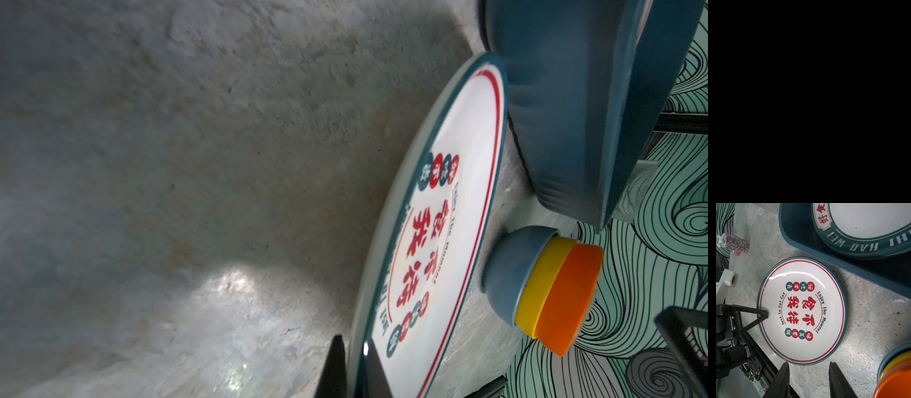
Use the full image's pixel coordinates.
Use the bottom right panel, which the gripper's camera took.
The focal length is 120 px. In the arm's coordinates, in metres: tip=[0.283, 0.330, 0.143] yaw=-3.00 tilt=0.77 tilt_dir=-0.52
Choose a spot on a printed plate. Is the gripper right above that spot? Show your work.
Printed plate: at (802, 310)
Spot straight below the gripper: (855, 331)
Gap right in the image ≈ -0.106 m
Gap up in the image ≈ 0.028 m
Image right, in the arm's axes = (cos(yaw), sin(yaw)) = (cos(-3.00), sin(-3.00)) = (-0.990, -0.141)
Image up, in the arm's axes = (-sin(yaw), cos(yaw)) = (0.141, -0.990)
Move = gap right × image right + gap up × image up = -0.106 × (-0.990, -0.141) + 0.028 × (0.141, -0.990) = (0.109, -0.013) m
Target = tip + move = (0.283, 0.330) + (0.109, -0.013) = (0.392, 0.317) m
Distance to move = √(0.109² + (-0.013)²) = 0.110 m
Lined up (within 0.02 m)? 0.110 ≥ 0.02, so no
